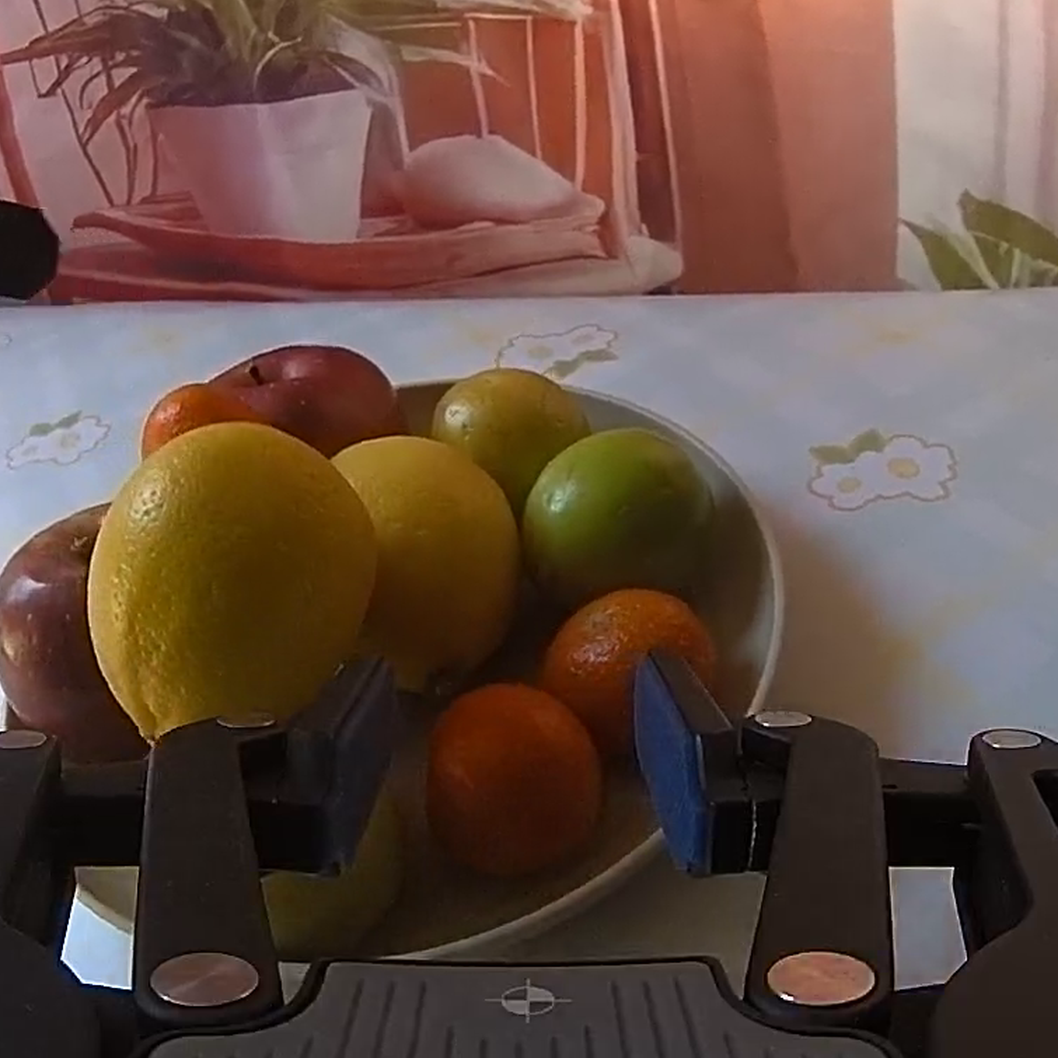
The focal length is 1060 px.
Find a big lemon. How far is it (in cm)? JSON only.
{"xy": [231, 571], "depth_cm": 17.9}
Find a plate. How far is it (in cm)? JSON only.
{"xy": [450, 911], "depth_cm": 19.0}
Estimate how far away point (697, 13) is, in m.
0.455
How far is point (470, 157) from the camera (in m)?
0.520
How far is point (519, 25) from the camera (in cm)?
47.5
